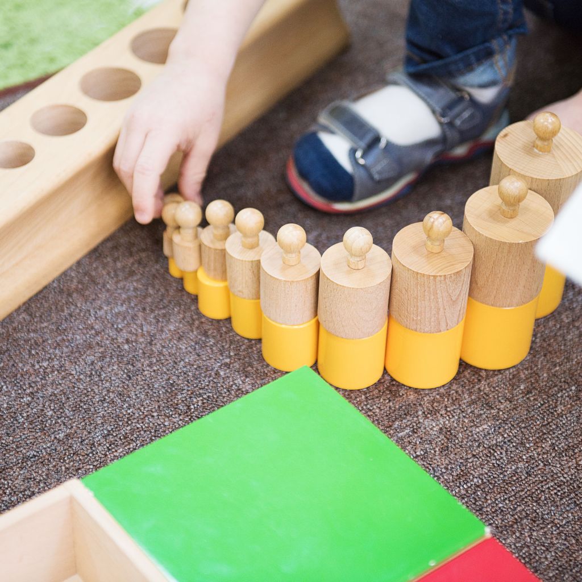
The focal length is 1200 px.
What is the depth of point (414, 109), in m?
0.838
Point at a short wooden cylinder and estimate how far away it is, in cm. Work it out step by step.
Position in the image: (506, 248)
Edges: (496, 186), (506, 306)
Span in pixels = √((506 - 496)² + (306 - 186)²) = 120 px
True span ≈ 6.8 cm
Depth = focal length × true span / span in pixels = 1200 × 6.8 / 120 = 68.0 cm
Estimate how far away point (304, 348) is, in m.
0.718
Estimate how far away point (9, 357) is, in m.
0.747
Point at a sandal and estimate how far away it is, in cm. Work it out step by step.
Position in the image: (387, 156)
Edges: (290, 186), (506, 99)
Span in pixels = √((506 - 290)² + (186 - 99)²) = 233 px
True span ≈ 16.4 cm
Depth = focal length × true span / span in pixels = 1200 × 16.4 / 233 = 84.5 cm
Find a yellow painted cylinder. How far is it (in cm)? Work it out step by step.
Position in the image: (422, 355)
Edges: (386, 354), (460, 356)
Span in pixels = √((460 - 386)² + (356 - 354)²) = 74 px
True span ≈ 4.4 cm
Depth = focal length × true span / span in pixels = 1200 × 4.4 / 74 = 71.4 cm
